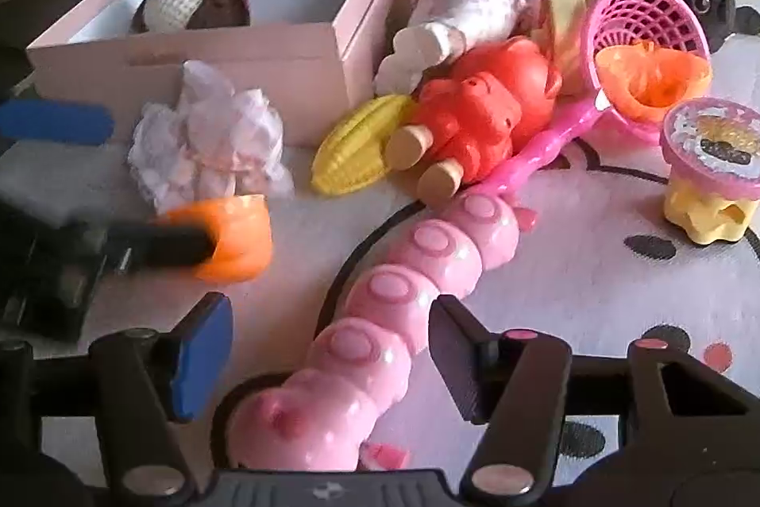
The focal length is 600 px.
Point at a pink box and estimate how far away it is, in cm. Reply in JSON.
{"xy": [287, 42], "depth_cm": 27.6}
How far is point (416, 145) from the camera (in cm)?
23.9
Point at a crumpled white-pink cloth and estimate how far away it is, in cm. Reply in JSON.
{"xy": [204, 137], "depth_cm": 24.6}
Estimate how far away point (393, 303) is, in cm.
17.7
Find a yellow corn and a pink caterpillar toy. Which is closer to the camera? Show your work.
Yellow corn: pixel (359, 146), depth ~ 25.8 cm
Pink caterpillar toy: pixel (383, 319), depth ~ 17.5 cm
Depths: 17.5 < 25.8
Closer to the camera: pink caterpillar toy
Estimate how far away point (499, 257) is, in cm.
21.0
